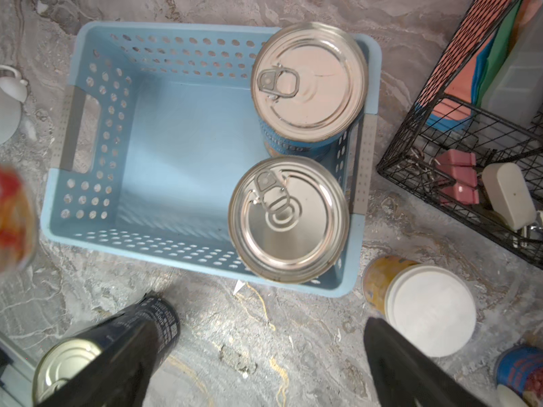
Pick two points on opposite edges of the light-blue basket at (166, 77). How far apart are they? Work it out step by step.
Actual size ≈ 29.9 cm
Edge pixels: (59, 130), (371, 168)
Size in pixels = sqrt((371 - 59)^2 + (168 - 130)^2) = 314 px
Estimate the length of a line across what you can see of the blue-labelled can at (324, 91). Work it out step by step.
Actual size ≈ 8.7 cm
Edge pixels: (251, 85), (365, 95)
Size in pixels = sqrt((365 - 251)^2 + (95 - 85)^2) = 114 px
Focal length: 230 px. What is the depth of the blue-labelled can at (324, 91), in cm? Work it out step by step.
Depth = focal length * actual size / size in pixels = 230 * 8.7 / 114 = 17.6 cm
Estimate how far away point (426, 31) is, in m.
0.276
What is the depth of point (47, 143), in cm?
32.8
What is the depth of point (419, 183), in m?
0.258
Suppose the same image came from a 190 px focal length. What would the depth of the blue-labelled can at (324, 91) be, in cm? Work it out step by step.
Depth = focal length * actual size / size in pixels = 190 * 8.7 / 114 = 14.5 cm
